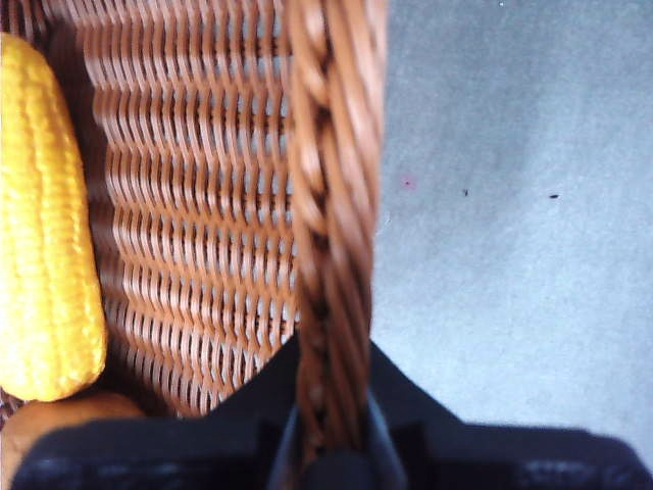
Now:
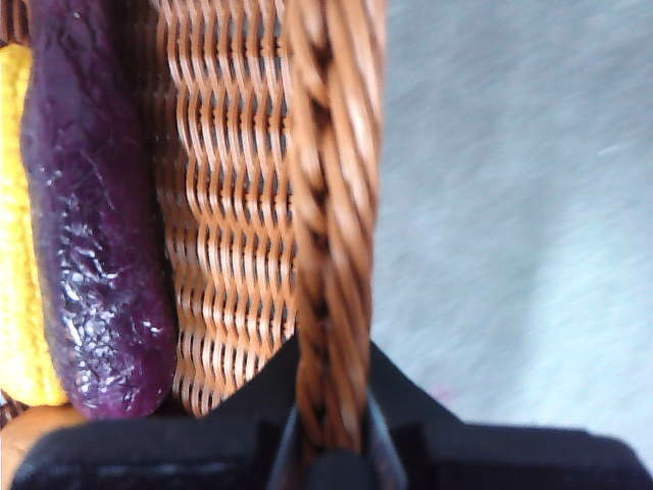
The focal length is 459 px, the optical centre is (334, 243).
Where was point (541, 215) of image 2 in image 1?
[474, 50]
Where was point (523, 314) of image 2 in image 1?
[464, 119]
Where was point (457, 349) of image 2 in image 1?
[423, 150]
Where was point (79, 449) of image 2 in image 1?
on the gripper
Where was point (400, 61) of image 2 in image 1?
out of view
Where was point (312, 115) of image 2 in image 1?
moved
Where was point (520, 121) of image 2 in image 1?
out of view
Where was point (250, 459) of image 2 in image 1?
on the gripper
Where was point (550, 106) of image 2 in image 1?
out of view
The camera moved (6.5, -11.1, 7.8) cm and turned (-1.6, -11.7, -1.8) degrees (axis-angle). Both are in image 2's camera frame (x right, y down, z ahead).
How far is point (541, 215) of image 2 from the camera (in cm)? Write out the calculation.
In image 1: (474, 50)
Lens distortion: small
Corrected for the turn = (474, 50) rotated by (1.6, 11.7, 1.8) degrees = (595, 23)
Parallax in y = 23 - 215 = -192 px
Pixels from centre = 23 - 243 = -220 px
Depth = (focal length · move down - pixels from centre · move ahead) / parallax = (459 · (-11.1) - (-220) · 7.8) / (-192) = (-5094.9 - (-1716)) / (-192) = -3378.9 / (-192) = 17.6 cm
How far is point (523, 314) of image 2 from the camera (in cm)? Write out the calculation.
In image 1: (464, 119)
Lens distortion: small
Corrected for the turn = (464, 119) rotated by (1.6, 11.7, 1.8) degrees = (579, 100)
Parallax in y = 100 - 314 = -214 px
Pixels from centre = 100 - 243 = -143 px
Depth = (focal length · move down - pixels from centre · move ahead) / parallax = (459 · (-11.1) - (-143) · 7.8) / (-214) = (-5094.9 - (-1115.4)) / (-214) = -3979.5 / (-214) = 18.6 cm
